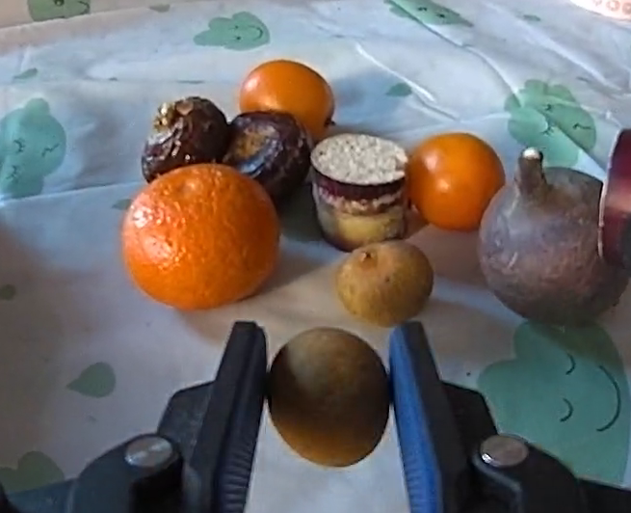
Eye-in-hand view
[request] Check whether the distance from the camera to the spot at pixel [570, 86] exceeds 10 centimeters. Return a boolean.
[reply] true
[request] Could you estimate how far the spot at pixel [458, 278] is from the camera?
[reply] about 18.7 centimeters
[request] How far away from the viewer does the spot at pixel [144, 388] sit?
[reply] about 15.5 centimeters
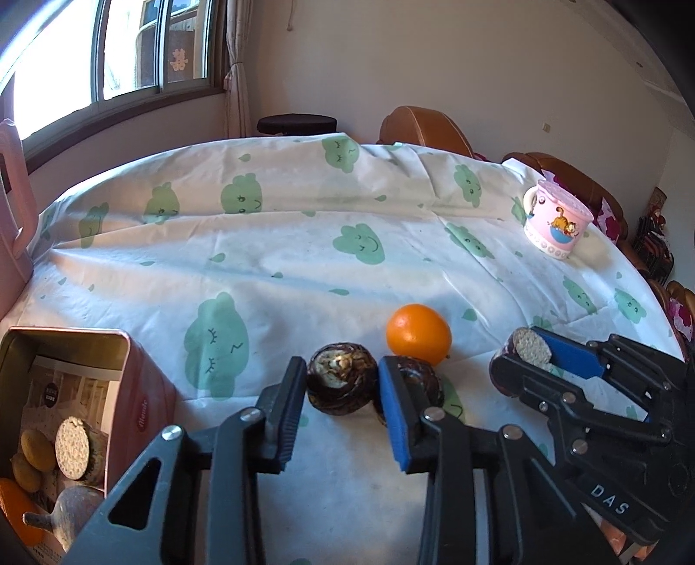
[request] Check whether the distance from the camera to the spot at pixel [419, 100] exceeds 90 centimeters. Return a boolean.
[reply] true
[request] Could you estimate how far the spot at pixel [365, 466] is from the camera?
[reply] about 10.8 centimeters
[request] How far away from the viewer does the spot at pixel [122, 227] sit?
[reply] about 20.3 centimeters
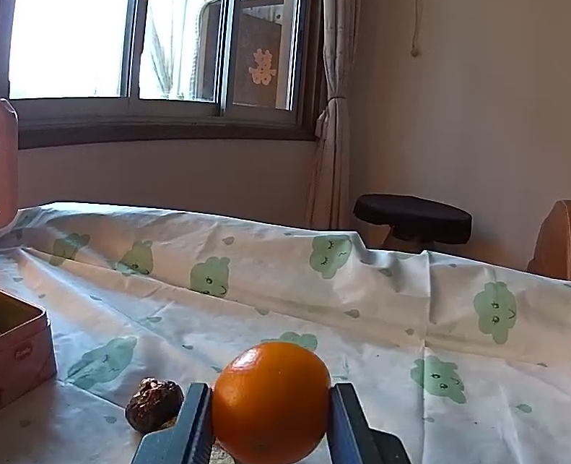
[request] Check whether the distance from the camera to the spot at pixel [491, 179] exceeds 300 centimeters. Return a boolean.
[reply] false
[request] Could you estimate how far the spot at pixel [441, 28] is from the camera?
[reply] about 226.3 centimeters
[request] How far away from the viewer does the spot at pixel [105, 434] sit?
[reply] about 22.5 centimeters
